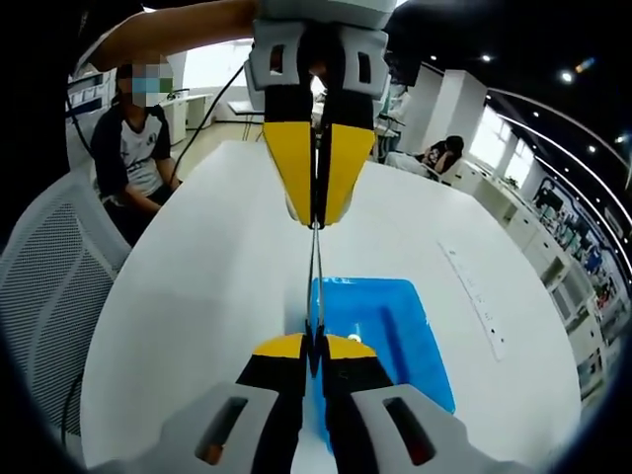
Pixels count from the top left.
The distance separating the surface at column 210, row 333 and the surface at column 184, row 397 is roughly 0.08 metres.
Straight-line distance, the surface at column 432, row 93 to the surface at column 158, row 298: 5.04 metres.
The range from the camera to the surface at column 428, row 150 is 2.02 metres.
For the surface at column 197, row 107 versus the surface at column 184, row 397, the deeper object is the surface at column 197, row 107.
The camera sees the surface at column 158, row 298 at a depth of 0.19 metres.
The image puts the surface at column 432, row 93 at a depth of 3.10 metres.
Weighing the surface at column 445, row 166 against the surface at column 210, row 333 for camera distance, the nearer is the surface at column 210, row 333.
